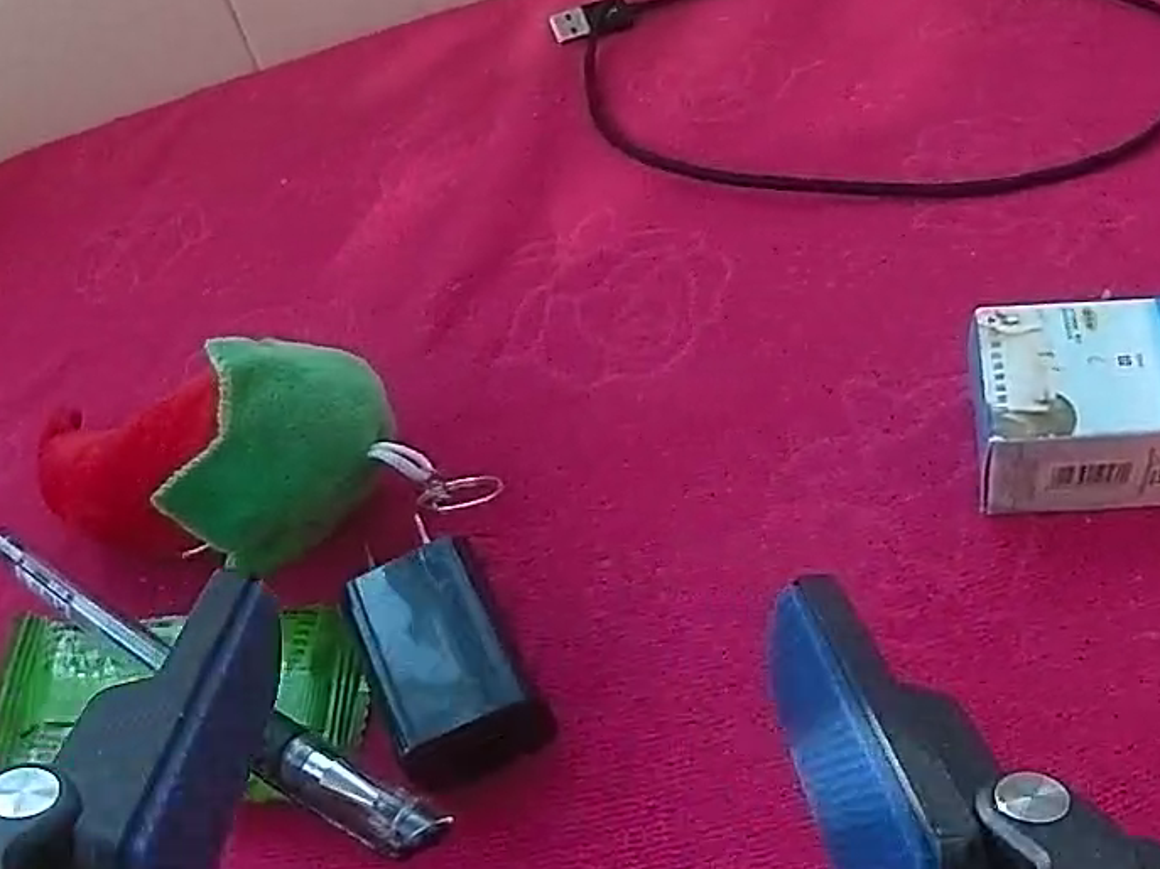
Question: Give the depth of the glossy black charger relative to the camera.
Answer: approx. 7.3 inches

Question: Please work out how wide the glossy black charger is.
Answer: approx. 1.1 inches

